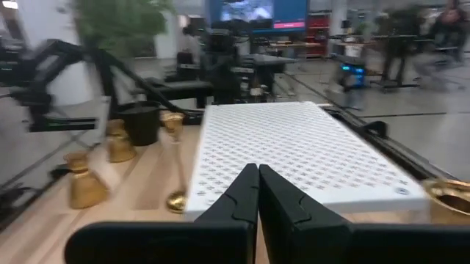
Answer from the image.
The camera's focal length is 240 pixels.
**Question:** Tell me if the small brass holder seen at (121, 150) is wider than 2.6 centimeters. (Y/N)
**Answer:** Y

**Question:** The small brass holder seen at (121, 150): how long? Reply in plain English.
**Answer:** The longest visible dimension of the small brass holder seen at (121, 150) is 9.9 centimeters.

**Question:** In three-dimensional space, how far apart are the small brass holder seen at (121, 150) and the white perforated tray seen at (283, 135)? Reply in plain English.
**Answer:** The segment joining the small brass holder seen at (121, 150) and the white perforated tray seen at (283, 135) has a length of 40.9 centimeters.

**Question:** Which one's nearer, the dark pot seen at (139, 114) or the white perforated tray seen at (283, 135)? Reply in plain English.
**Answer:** The dark pot seen at (139, 114) and the white perforated tray seen at (283, 135) differ in depth, and the closer of them is the white perforated tray.

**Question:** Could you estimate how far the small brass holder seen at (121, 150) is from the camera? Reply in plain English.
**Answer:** In camera coordinates, the small brass holder seen at (121, 150) has a depth of 56.3 centimeters.

